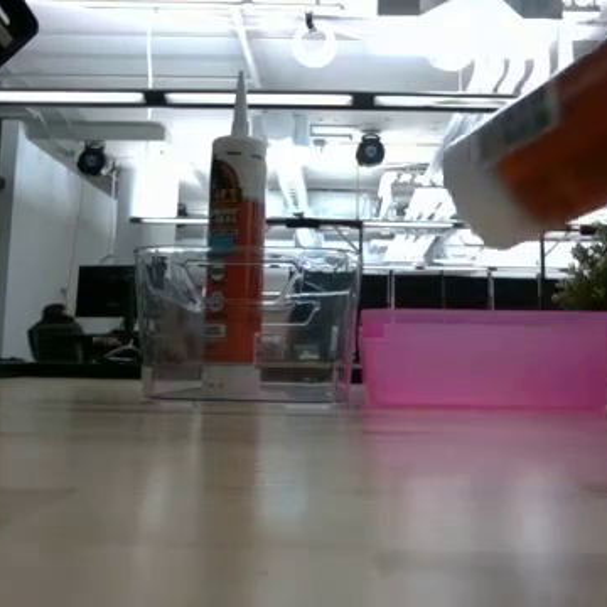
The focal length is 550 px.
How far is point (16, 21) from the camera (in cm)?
35.9
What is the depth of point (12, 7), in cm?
35.6
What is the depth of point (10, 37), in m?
0.341
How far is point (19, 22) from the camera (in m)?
0.357
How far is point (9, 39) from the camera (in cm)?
34.0
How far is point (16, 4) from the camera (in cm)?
35.4
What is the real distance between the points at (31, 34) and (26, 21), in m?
0.012
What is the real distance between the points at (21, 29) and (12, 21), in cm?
2.0
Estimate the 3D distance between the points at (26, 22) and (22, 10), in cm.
1.0
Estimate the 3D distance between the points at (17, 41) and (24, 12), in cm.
2.8
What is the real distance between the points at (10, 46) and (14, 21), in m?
0.030
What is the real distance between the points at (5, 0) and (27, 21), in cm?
1.7
